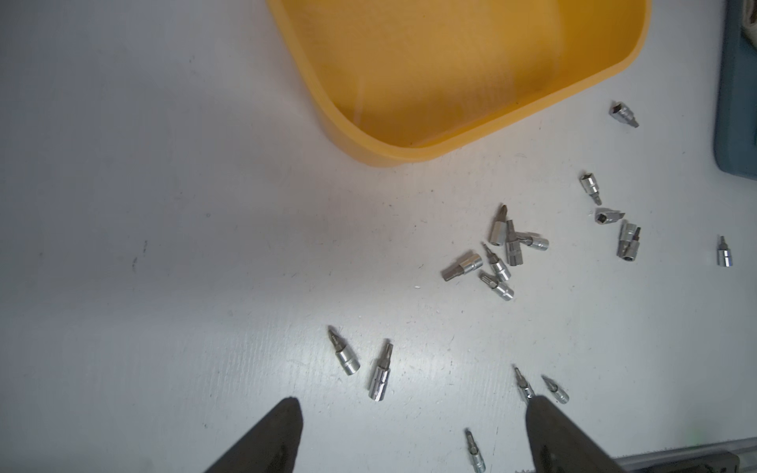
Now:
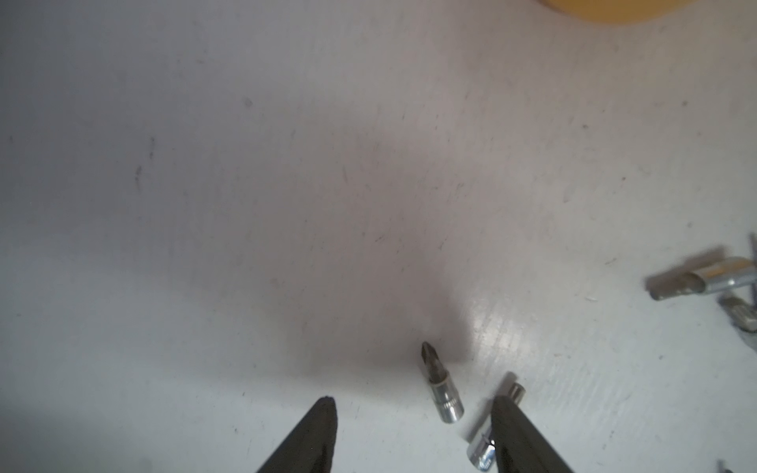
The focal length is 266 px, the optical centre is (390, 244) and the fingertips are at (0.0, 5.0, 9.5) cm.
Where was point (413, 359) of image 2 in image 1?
[325, 343]
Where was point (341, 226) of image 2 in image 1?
[270, 272]
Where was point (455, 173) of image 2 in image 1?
[330, 235]
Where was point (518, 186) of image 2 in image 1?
[364, 237]
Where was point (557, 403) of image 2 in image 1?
[416, 351]
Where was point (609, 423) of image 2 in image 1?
[448, 357]
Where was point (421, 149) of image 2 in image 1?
[310, 226]
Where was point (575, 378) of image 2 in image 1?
[422, 334]
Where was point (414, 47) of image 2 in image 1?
[299, 179]
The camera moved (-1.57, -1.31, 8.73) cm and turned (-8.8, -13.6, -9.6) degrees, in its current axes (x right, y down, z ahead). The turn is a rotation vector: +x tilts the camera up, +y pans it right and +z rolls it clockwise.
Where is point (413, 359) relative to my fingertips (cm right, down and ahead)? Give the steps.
Match in image 1: (325, 343)
Lens distortion: small
Corrected for the turn = (325, 343) rotated by (8.8, 13.6, 9.6) degrees = (379, 290)
Disparity in y = 290 - 359 = -69 px
Pixels from centre = 290 - 244 = 46 px
Depth = (focal length × move down - pixels from centre × move ahead) / disparity = (266 × (-1.31) - 46 × 8.73) / (-69) = (-348.46 - 401.58) / (-69) = -750.04 / (-69) = 10.9 cm
Right of the camera ≈ 0.9 cm
Down from the camera ≈ 4.4 cm
From the fingertips = (right, down, depth) - fingertips = (0.9, 4.4, 10.9) - (0.0, 5.0, 9.5) = (0.9, -0.6, 1.4) cm
Would the fingertips close on that exact spot? no
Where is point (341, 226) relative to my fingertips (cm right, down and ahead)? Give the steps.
Match in image 1: (270, 272)
Lens distortion: small
Corrected for the turn = (270, 272) rotated by (8.8, 13.6, 9.6) degrees = (340, 217)
Disparity in y = 217 - 226 = -9 px, too small to triangulate
Depth by eye ≈ 9.8 cm
Right of the camera = (x - centre x) × depth / focal length = (341 - 390) × 9.8 / 266 = -1.8 cm
Down from the camera = (y - centre y) × depth / focal length = (226 - 244) × 9.8 / 266 = -0.7 cm
From the fingertips = (right, down, depth) - fingertips = (-1.8, -0.7, 9.8) - (0.0, 5.0, 9.5) = (-1.8, -5.7, 0.3) cm
Would the fingertips close on that exact spot? no
